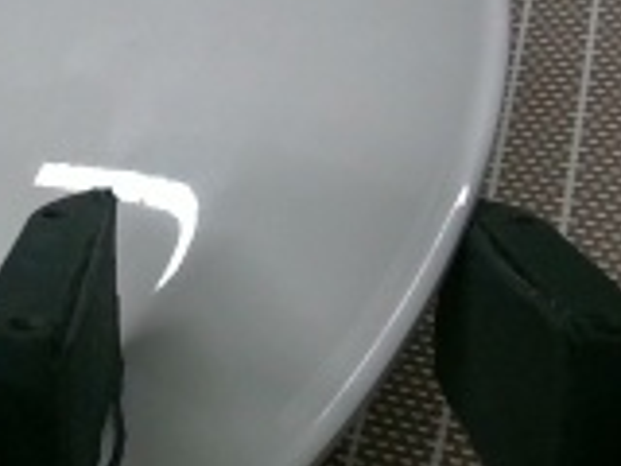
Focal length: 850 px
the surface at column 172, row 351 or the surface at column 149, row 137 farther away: the surface at column 149, row 137
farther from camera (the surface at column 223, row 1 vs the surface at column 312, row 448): the surface at column 223, row 1
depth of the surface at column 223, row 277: 10cm
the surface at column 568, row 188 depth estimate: 15cm
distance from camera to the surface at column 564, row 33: 17cm
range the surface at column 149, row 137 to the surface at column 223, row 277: 3cm
